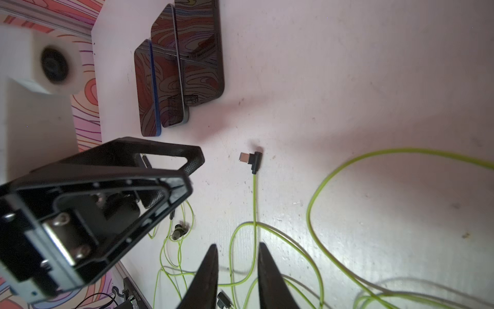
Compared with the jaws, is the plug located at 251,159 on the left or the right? Right
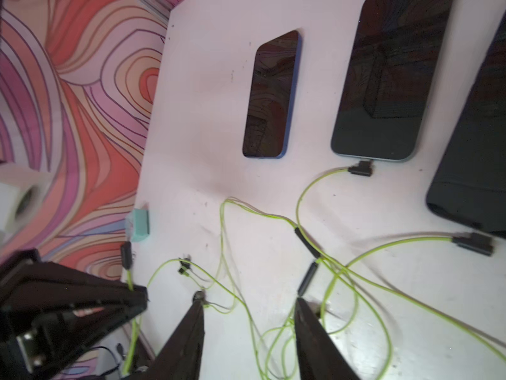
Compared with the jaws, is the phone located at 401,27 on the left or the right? Right
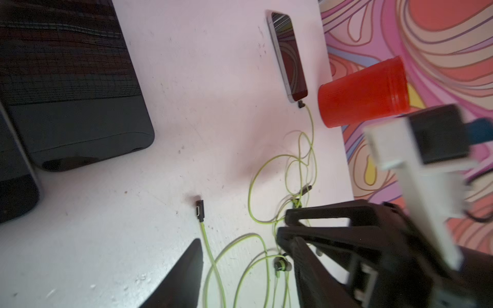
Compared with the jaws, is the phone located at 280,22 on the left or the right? Right
